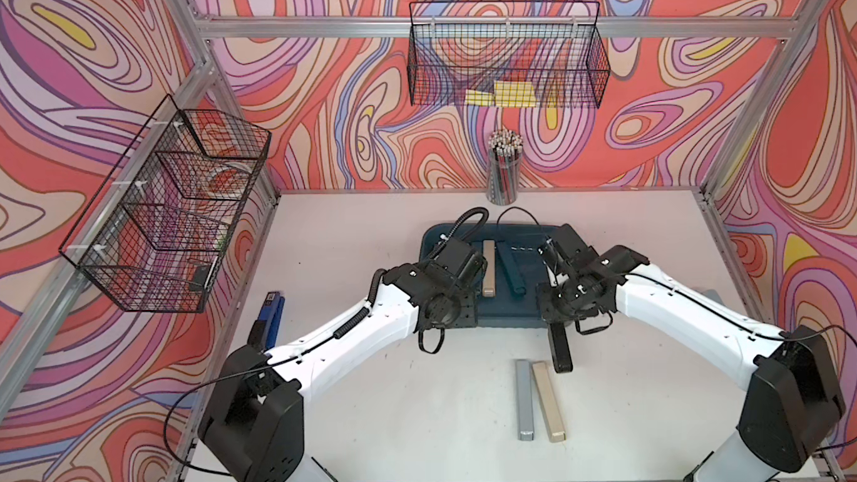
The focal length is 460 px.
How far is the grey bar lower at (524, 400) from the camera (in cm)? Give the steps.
Opposite edges: (524, 358), (525, 441)
Actual size ≈ 14.5 cm
Size in the image = sqrt((525 - 524)^2 + (441 - 358)^2) = 83 px
Distance from the camera = focal length * actual size / size in the image = 460 * 14.5 / 83 = 80.4 cm
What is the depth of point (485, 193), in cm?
120.1
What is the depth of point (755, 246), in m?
1.079
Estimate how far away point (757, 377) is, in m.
0.443
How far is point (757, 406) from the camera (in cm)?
45.5
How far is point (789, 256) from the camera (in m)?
0.975
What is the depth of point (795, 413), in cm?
44.3
